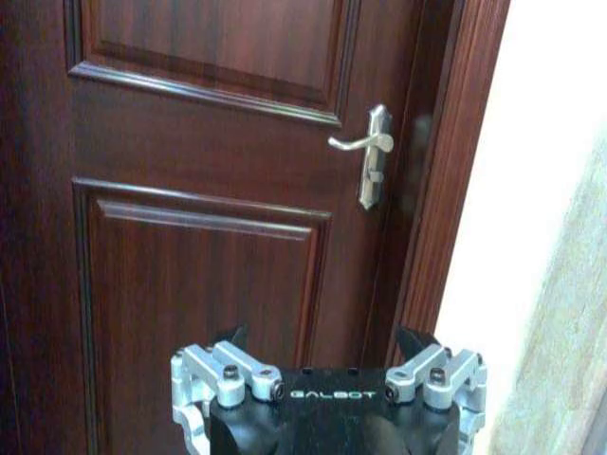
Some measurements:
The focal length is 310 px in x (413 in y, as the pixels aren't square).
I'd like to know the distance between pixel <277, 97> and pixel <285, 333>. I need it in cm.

36.7 centimetres

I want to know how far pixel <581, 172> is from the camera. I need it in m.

0.591 metres

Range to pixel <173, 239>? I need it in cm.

59.3 centimetres

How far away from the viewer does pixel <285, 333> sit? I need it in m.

0.675 metres

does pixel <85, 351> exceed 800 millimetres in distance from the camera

No

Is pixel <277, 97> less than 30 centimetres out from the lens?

No

